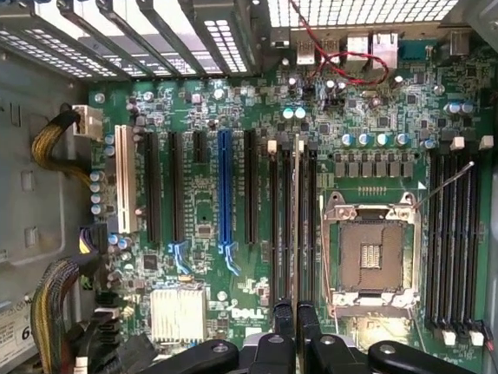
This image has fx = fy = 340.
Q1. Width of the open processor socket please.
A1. 7.5 centimetres

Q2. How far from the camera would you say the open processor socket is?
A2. 27.2 centimetres

